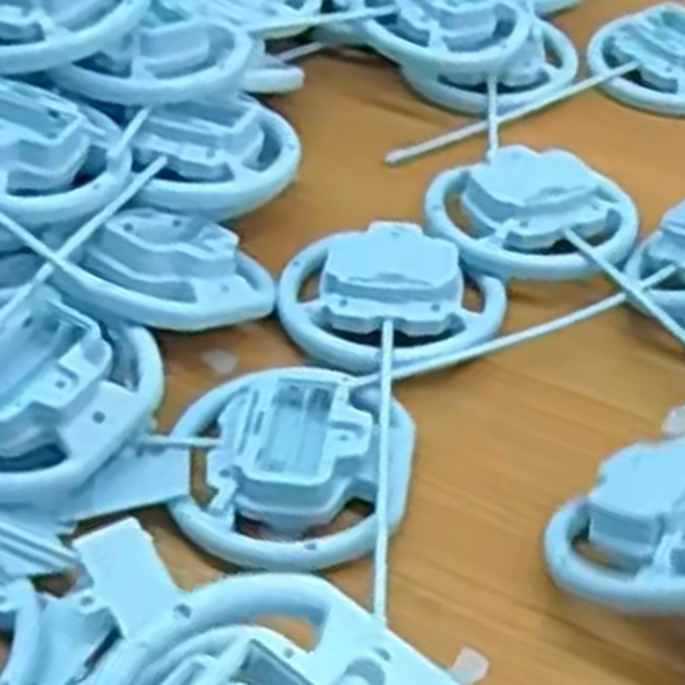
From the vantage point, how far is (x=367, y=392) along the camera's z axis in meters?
0.537

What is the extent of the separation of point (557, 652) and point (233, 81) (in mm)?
333

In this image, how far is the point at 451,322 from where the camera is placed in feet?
1.888

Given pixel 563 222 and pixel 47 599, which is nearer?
pixel 47 599

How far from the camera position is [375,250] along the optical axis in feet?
1.960

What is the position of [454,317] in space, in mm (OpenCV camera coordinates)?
(52, -11, 576)

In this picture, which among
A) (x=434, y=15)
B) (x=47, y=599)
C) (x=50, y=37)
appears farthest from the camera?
(x=434, y=15)

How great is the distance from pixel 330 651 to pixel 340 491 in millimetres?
190

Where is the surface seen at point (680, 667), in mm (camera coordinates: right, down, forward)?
(125, 120, 457)

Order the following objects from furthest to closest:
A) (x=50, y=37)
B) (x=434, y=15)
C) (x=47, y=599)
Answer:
(x=434, y=15) > (x=50, y=37) > (x=47, y=599)

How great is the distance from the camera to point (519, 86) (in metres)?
0.754

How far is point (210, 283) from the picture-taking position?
1.847 ft

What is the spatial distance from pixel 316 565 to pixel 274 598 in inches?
6.02

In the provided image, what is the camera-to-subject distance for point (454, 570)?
48.5 cm

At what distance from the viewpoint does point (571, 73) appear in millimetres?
770

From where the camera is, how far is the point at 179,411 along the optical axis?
1.786ft

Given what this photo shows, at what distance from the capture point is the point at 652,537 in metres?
0.439

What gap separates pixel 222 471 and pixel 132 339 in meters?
0.078

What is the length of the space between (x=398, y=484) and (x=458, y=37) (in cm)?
32.8

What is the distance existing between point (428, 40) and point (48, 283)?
29.8 centimetres

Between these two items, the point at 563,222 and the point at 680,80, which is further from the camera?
the point at 680,80

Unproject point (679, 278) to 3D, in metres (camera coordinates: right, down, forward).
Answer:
(0.156, -0.030, 0.576)
